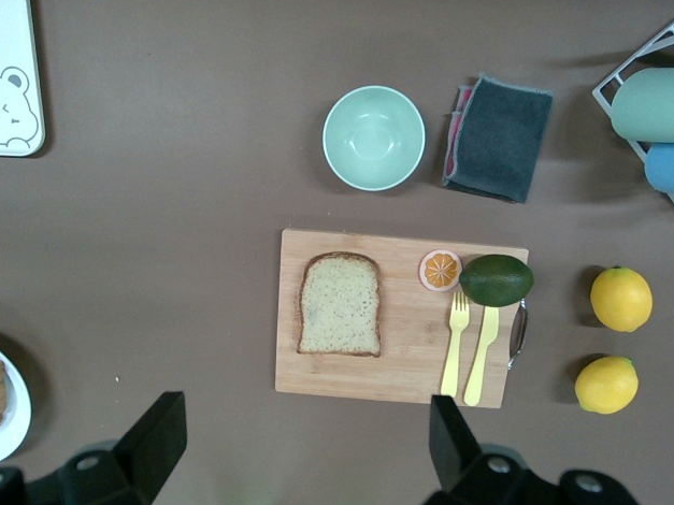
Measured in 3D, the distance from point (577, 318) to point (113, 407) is 69.9 centimeters.
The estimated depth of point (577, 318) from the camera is 58.0 centimeters.
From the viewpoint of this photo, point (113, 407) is 63.2 centimeters away.
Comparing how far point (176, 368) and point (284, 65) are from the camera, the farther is point (176, 368).
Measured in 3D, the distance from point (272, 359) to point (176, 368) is 14.5 centimeters.
